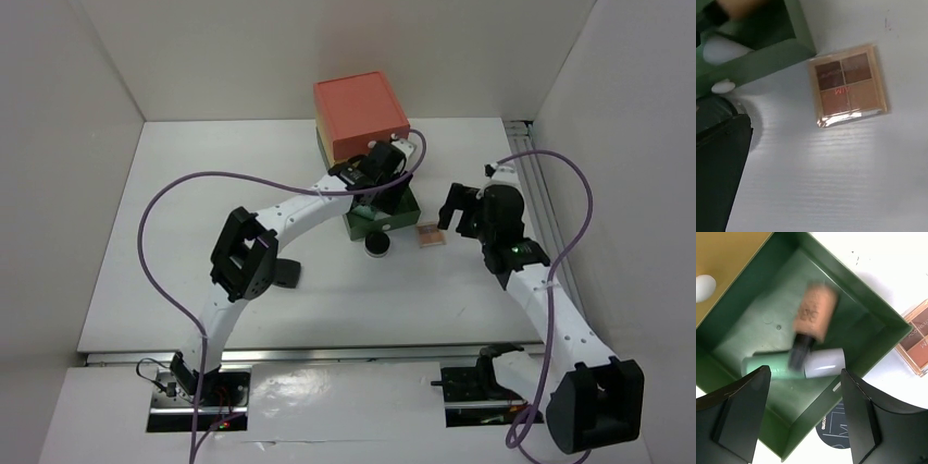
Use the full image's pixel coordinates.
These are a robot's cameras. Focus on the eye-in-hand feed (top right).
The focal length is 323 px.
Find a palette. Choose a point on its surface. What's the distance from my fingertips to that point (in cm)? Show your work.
Where the fingertips would meet: at (841, 122), depth: about 14.9 cm
Palette: at (848, 84), depth: about 30.8 cm
Forward = object depth - fingertip depth = 30.8 - 14.9 = 15.9 cm
Right of the fingertips: about 0.0 cm
Down from the fingertips: about -1.6 cm
Total distance = sqrt(forward^2 + right^2 + down^2) = sqrt(15.9^2 + 0.0^2 + (-1.6)^2) = 16.0 cm
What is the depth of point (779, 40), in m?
0.335
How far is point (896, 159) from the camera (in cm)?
29.3
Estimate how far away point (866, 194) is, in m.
0.293
